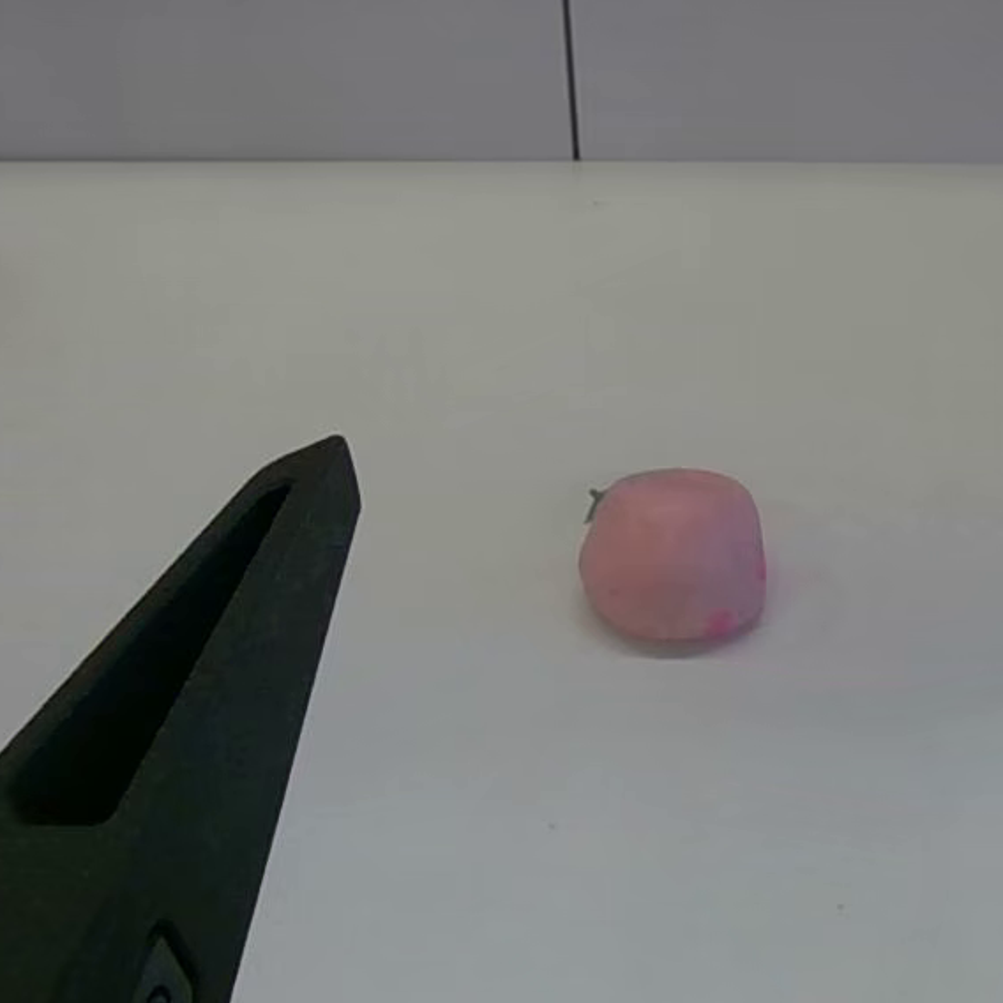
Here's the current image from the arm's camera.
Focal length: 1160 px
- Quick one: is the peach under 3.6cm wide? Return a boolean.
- false
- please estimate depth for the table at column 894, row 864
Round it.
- around 33cm
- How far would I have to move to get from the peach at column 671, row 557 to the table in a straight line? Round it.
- around 12cm
